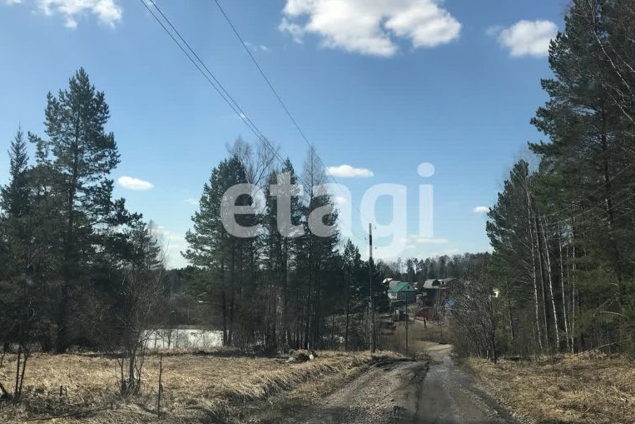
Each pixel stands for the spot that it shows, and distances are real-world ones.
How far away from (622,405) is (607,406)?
9.2 inches

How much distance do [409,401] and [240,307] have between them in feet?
68.4

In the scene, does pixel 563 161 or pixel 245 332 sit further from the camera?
pixel 245 332

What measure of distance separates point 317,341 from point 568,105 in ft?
92.7

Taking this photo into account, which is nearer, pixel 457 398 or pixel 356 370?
pixel 457 398

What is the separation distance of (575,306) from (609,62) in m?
18.1

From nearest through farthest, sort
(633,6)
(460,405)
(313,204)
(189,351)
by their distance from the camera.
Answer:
(460,405) < (633,6) < (189,351) < (313,204)

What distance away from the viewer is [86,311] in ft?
68.0

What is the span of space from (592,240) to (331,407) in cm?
1588

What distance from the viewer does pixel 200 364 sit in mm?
18503

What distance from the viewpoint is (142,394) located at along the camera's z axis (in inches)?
387

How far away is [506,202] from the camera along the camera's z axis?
35.7m

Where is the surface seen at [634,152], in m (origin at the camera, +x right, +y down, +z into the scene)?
(11.40, -2.15, 16.80)

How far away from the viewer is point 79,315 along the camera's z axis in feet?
78.9

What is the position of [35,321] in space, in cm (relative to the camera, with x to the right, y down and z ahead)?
(-612, 237, 1047)

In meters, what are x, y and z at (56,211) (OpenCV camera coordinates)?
(-14.46, -0.04, 26.65)

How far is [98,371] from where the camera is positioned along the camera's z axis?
13.9m

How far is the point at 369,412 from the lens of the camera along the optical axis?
9.88 metres

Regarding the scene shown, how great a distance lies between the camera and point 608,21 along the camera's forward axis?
56.6 ft

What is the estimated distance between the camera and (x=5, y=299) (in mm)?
12237

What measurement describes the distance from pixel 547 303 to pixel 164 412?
34.1 meters

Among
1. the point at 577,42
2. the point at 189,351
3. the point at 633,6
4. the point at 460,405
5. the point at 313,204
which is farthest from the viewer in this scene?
the point at 313,204

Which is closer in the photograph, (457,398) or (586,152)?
(457,398)
